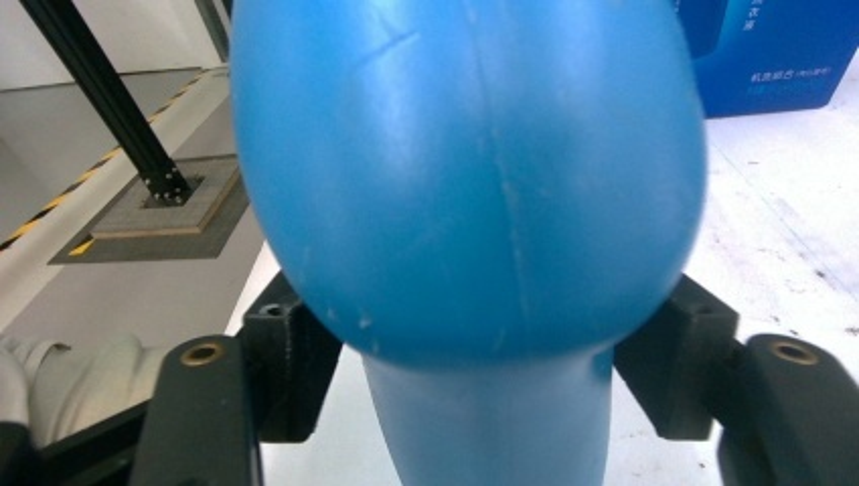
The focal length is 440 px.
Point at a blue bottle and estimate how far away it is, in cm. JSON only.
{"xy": [469, 132], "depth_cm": 4.4}
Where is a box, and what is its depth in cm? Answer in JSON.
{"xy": [770, 45], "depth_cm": 27.6}
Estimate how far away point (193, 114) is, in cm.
219.3
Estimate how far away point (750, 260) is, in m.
0.216
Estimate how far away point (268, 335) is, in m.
0.072
